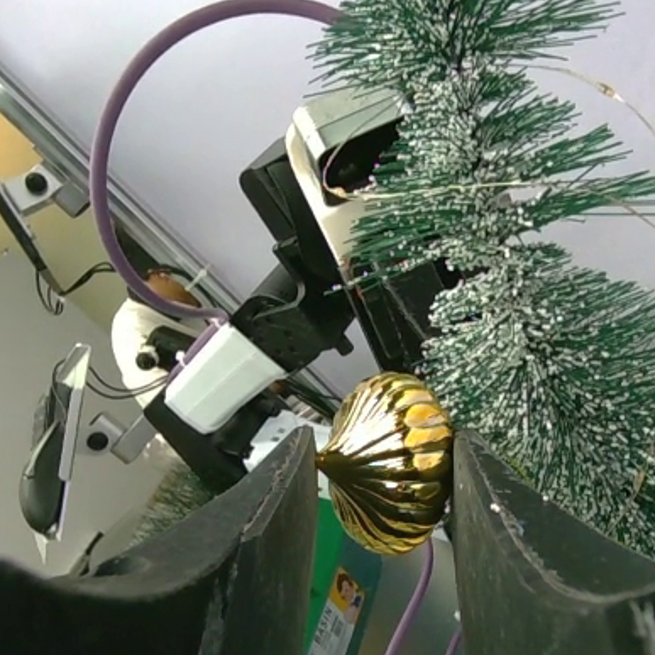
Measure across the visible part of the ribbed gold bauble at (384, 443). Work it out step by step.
Actual size ≈ 3.8 cm
Endpoints: (381, 554), (387, 373)
Apparent size = √((387 − 381)² + (554 − 373)²) = 181 px
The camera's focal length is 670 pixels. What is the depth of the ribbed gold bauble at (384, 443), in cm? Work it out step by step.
Depth = focal length × actual size ÷ apparent size = 670 × 3.8 ÷ 181 = 14.1 cm
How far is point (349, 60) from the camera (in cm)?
16.7
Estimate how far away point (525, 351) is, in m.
0.167
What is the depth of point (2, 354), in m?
2.314
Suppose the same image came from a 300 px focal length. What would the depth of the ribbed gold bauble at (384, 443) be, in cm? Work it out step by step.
Depth = focal length × actual size ÷ apparent size = 300 × 3.8 ÷ 181 = 6.3 cm
